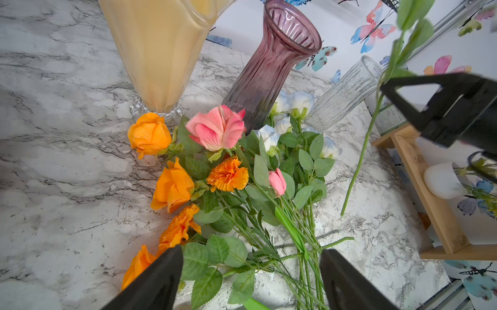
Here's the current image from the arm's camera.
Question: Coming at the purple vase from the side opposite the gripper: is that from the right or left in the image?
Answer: right

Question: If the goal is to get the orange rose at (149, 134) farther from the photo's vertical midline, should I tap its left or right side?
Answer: right

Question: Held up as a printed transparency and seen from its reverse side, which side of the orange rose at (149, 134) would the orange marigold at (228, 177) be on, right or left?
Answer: left

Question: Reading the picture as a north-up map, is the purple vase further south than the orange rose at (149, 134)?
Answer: no

